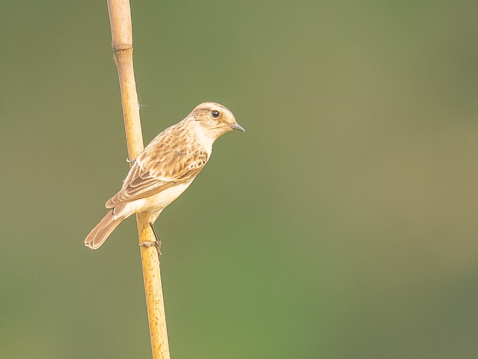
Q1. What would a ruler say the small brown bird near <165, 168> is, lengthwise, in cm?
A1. ~11.3 cm

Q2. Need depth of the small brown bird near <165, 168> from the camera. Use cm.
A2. ~45.6 cm

